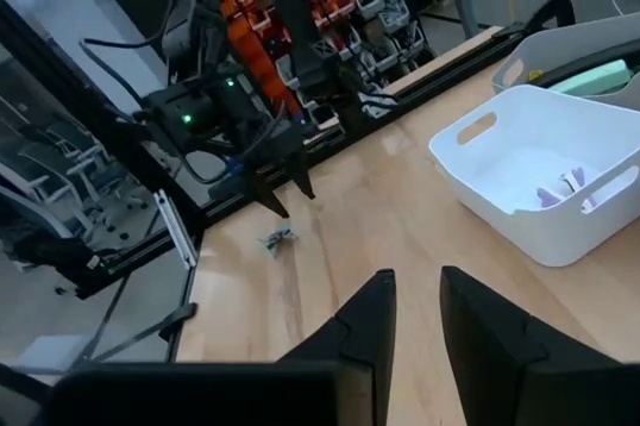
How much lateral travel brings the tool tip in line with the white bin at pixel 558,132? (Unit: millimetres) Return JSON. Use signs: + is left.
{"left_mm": -192}
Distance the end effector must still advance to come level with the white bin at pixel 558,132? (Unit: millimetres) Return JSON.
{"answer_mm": 344}
